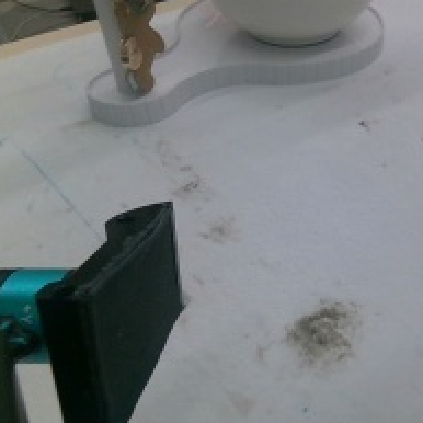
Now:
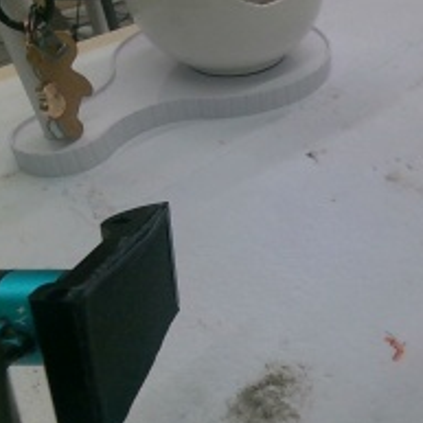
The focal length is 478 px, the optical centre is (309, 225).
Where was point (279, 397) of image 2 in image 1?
[332, 328]
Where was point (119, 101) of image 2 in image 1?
[185, 62]
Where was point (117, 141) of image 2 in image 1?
[182, 98]
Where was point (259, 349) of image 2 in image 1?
[315, 287]
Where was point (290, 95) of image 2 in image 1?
[344, 67]
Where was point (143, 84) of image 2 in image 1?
[207, 48]
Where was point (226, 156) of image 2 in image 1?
[284, 119]
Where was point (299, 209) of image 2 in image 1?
[351, 170]
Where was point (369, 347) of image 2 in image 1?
[414, 293]
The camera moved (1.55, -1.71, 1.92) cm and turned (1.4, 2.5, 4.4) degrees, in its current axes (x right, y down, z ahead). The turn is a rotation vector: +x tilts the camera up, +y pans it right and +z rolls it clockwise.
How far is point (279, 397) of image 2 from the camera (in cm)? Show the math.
Match in image 1: (332, 328)
Lens distortion: small
Corrected for the turn = (332, 328) rotated by (-1.4, -2.5, -4.4) degrees = (320, 339)
Parallax in y = 339 - 397 = -58 px
Pixels from centre = 339 - 225 = 114 px
Depth = (focal length * move down - pixels from centre * move ahead) / parallax = (478 * (-1.71) - 114 * 1.92) / (-58) = (-817.38 - 218.88) / (-58) = -1036.26 / (-58) = 17.9 cm
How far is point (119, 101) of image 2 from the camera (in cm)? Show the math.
Match in image 1: (185, 62)
Lens distortion: small
Corrected for the turn = (185, 62) rotated by (-1.4, -2.5, -4.4) degrees = (152, 84)
Parallax in x = 152 - 119 = 33 px
Pixels from centre = 152 - 309 = -157 px
Depth = (focal length * move right - pixels from centre * move ahead) / parallax = (478 * 1.55 - (-157) * 1.92) / 33 = (740.9 - (-301.44)) / 33 = 1042.34 / 33 = 31.6 cm
